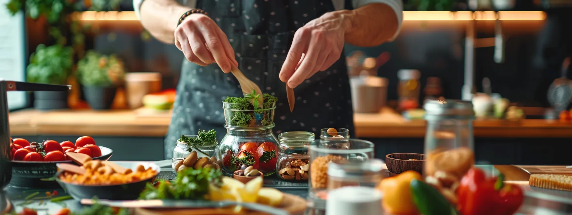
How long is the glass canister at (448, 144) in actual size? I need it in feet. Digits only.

0.5

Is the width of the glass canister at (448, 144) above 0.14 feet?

Yes

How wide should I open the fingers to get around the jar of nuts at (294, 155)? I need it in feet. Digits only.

0.2

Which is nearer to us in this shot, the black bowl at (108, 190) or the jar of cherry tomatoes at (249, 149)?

black bowl

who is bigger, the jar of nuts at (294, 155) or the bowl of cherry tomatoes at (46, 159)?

bowl of cherry tomatoes

